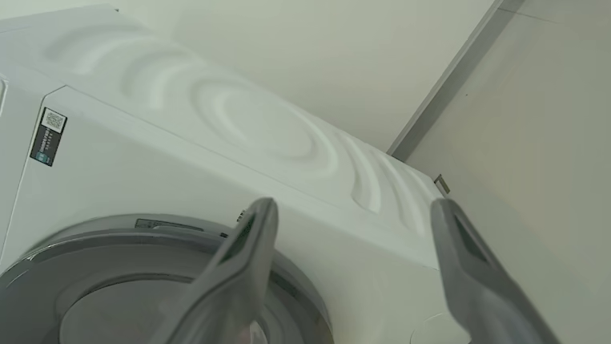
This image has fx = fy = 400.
Can you measure the surface at (247, 53) to the surface at (568, 304), in mm? Roughly is fine. Number only.
Answer: 850
is the surface at (223, 129) further away than 430 millimetres from cam
Answer: Yes
Measure the straight-line distance from the surface at (515, 178) to the surface at (137, 99). (Unit: mm) Roughly is fine. Number only.
Answer: 671
Could you work out the distance between the surface at (223, 212) and the surface at (363, 87), in mm? Roughly is fine. Number only.
Answer: 675
Let me know the depth of the surface at (515, 178). (Unit: mm) Roughly is fine. Number only.
Answer: 755
How far does the surface at (137, 99) lie from the point of view of this shot, in mm? Roughly is fine. Number only.
Answer: 526
